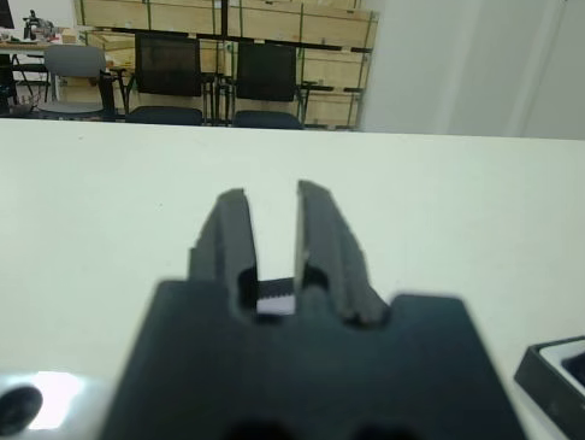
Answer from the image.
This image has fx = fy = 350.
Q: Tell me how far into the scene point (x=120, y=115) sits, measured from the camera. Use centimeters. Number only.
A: 249
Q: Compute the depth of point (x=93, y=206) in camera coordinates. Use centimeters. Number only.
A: 32
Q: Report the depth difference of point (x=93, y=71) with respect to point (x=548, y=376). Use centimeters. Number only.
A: 212
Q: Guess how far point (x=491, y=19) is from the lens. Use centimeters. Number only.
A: 279
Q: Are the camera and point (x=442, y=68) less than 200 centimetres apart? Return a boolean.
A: False
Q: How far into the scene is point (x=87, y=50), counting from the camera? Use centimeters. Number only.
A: 224
